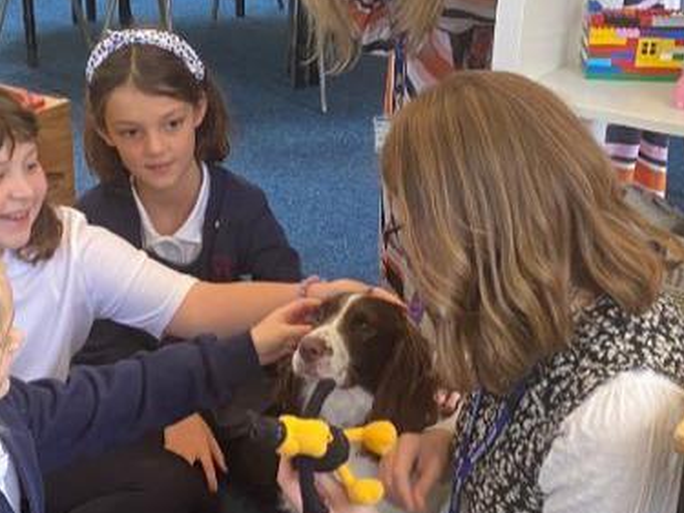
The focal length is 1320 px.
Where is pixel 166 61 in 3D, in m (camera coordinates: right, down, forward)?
(-0.29, -0.32, 2.17)

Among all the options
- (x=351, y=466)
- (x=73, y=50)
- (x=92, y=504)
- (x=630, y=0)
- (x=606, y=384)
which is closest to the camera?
(x=606, y=384)

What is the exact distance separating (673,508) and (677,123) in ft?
2.15

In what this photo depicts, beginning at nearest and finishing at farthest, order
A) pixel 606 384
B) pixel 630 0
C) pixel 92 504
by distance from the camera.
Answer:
pixel 606 384 < pixel 92 504 < pixel 630 0

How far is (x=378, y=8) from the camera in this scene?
2.18 meters

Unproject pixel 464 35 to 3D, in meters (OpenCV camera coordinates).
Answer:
(0.20, -0.36, 2.18)

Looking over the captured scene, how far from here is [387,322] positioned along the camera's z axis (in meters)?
1.77

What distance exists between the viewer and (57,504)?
2.03m

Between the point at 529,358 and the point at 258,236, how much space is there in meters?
1.08

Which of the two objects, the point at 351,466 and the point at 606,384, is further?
the point at 351,466

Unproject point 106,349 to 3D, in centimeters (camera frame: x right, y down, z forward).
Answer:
(-40, 16, 222)

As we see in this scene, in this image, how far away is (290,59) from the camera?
15.7ft

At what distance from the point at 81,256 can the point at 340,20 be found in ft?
1.88

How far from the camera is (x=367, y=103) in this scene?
4.65m

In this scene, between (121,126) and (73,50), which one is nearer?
(121,126)

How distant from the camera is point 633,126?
1.90 meters

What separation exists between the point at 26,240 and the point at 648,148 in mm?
1184

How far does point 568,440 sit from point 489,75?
377mm

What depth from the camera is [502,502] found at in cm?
146

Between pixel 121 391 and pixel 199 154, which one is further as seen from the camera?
pixel 199 154

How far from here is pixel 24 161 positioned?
6.43 feet

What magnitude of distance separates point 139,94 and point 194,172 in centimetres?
21

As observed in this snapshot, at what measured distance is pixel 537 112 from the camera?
1.31m
